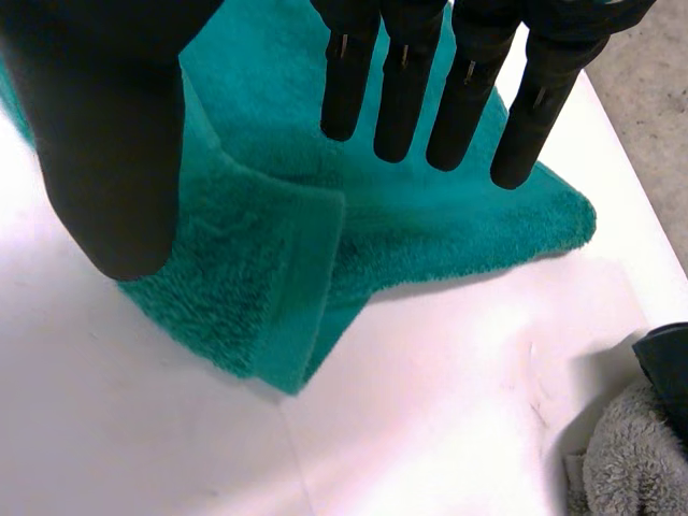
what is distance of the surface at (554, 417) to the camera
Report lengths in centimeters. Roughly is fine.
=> about 26 centimeters
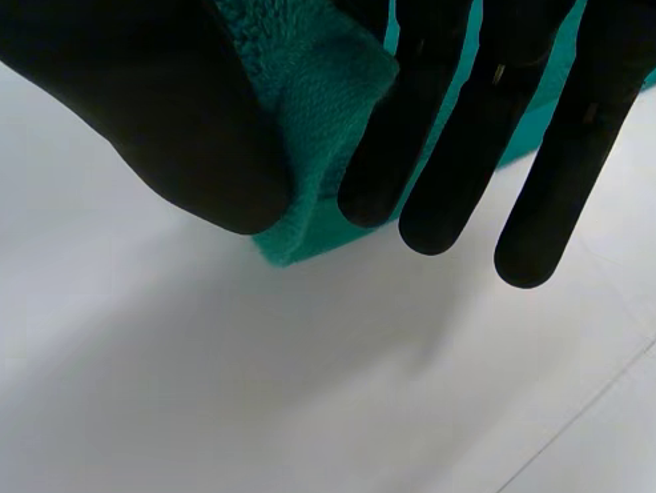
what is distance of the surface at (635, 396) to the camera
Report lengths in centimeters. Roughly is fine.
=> about 23 centimeters
